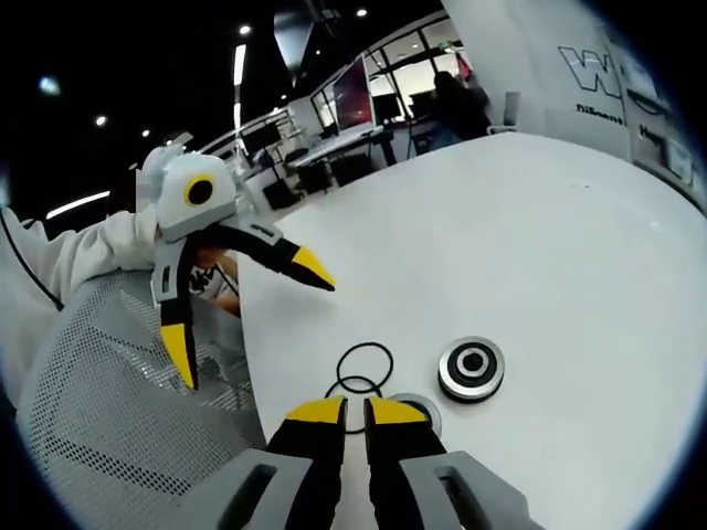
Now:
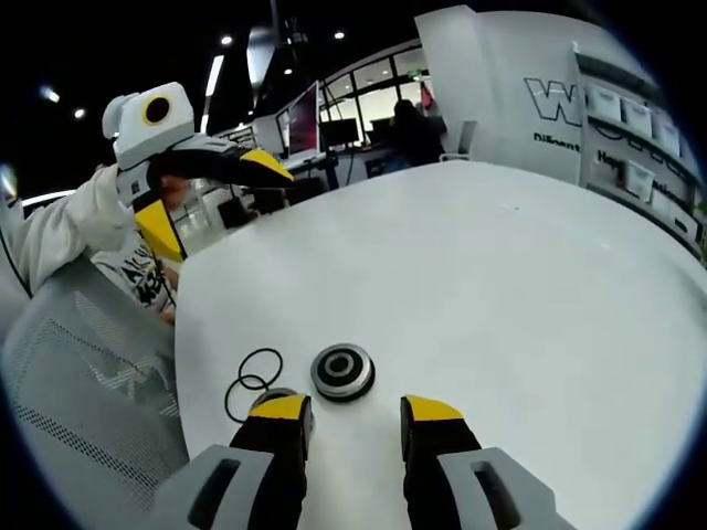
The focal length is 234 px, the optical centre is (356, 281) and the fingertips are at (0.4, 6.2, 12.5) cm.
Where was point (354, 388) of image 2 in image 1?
[491, 389]
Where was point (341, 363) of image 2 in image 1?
[475, 361]
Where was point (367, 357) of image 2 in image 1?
[499, 354]
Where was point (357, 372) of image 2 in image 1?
[492, 372]
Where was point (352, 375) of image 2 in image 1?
[488, 375]
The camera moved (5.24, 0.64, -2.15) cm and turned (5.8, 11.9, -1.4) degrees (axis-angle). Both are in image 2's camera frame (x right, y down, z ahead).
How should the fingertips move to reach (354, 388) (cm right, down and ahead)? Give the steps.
Same point in image 1: (491, 389)
Lens distortion: too large to triangulate
Depth by eye ≈ 13.4 cm
Right of the camera ≈ -0.1 cm
Down from the camera ≈ 6.6 cm
Offset = (right, down, depth) − fingertips = (-0.1, 6.6, 13.4) − (0.4, 6.2, 12.5) = (-0.5, 0.4, 0.9) cm
Between the fingers? maybe
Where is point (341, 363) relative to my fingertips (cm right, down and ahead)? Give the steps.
Same point in image 1: (475, 361)
Lens distortion: too large to triangulate
Depth by eye ≈ 14.8 cm
Right of the camera ≈ -0.9 cm
Down from the camera ≈ 5.5 cm
Offset = (right, down, depth) − fingertips = (-0.9, 5.5, 14.8) − (0.4, 6.2, 12.5) = (-1.3, -0.7, 2.3) cm
Between the fingers? no
